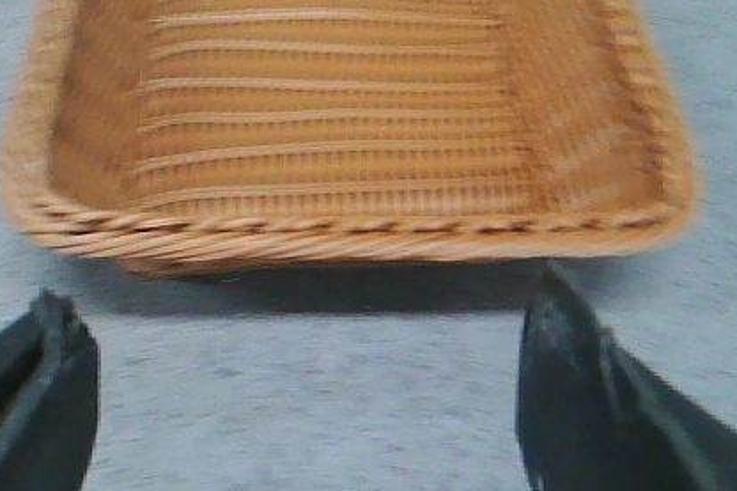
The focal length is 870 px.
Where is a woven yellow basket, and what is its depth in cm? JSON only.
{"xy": [341, 34], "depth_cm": 42.1}
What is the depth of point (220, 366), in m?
0.32
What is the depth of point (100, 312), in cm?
33.0
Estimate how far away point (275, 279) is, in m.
0.34
